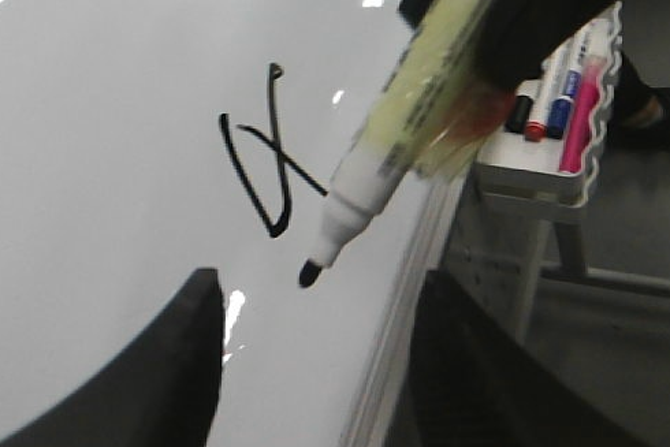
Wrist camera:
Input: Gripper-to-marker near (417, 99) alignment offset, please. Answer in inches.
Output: Needs 1.0 inches to the right and 0.8 inches up to point at the marker near (417, 99).
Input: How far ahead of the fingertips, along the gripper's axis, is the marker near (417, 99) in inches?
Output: About 2.3 inches.
